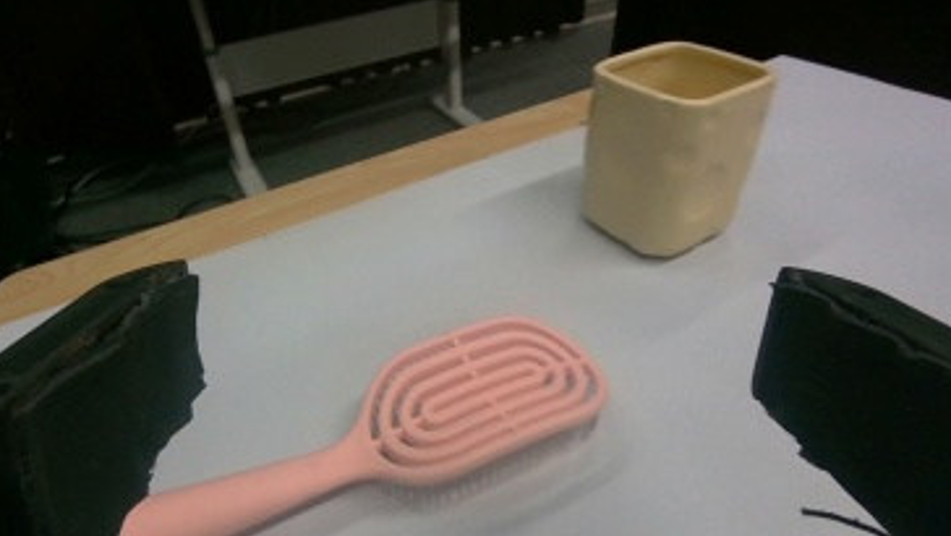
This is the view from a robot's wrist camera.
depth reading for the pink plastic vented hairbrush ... 0.264 metres
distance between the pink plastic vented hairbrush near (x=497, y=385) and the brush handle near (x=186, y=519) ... 0.143 metres
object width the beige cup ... 0.102 metres
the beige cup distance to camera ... 0.327 metres
